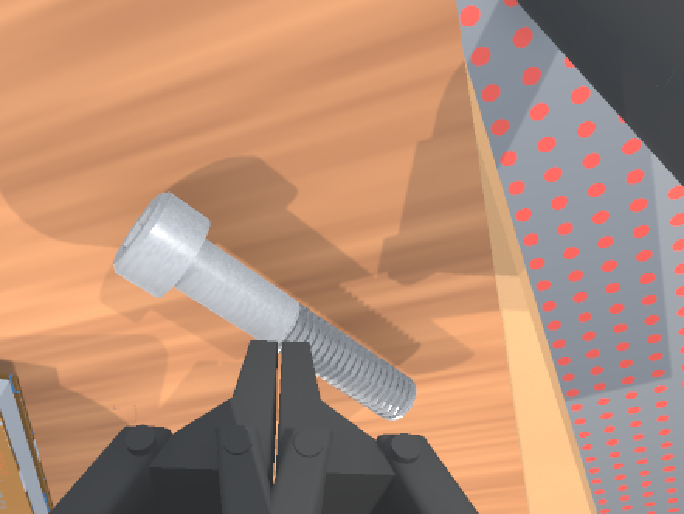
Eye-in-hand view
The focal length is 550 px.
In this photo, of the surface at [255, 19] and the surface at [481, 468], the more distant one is the surface at [481, 468].
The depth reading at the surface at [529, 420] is 155 millimetres.
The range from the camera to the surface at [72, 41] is 92 millimetres.
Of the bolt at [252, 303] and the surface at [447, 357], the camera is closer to the bolt at [252, 303].
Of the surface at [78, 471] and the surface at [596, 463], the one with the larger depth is the surface at [596, 463].
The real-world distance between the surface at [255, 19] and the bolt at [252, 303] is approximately 51 millimetres.
